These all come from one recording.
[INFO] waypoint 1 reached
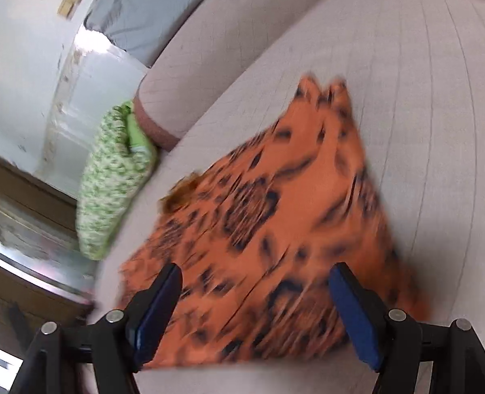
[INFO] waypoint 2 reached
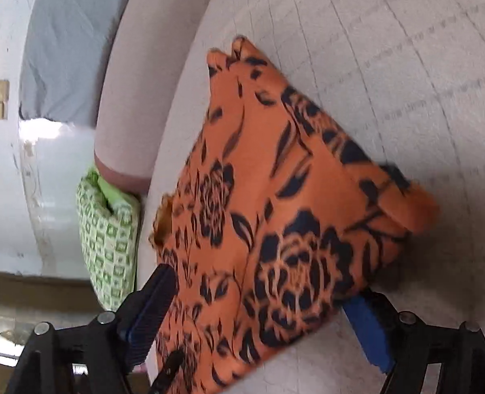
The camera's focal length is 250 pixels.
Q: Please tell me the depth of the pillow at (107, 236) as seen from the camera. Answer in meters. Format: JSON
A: {"result_m": 0.683}
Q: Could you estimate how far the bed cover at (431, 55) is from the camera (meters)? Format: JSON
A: {"result_m": 0.074}
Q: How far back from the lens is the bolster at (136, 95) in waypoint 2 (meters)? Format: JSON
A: {"result_m": 0.585}
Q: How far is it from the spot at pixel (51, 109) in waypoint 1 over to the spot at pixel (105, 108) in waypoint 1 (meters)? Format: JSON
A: {"result_m": 0.345}
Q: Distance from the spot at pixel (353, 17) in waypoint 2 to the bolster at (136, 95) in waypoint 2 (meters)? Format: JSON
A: {"result_m": 0.609}
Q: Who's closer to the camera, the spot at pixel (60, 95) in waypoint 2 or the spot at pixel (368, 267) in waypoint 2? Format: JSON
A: {"result": "spot at pixel (368, 267) in waypoint 2"}
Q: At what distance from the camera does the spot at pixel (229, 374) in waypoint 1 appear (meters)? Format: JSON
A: {"result_m": 0.171}
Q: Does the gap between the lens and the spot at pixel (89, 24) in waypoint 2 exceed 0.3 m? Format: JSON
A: {"result": true}
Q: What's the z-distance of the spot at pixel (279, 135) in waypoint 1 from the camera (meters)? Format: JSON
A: {"result_m": 0.251}
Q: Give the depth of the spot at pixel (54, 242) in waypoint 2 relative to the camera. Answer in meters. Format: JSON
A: {"result_m": 1.097}
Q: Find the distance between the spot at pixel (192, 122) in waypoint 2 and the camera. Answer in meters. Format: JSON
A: {"result_m": 0.384}
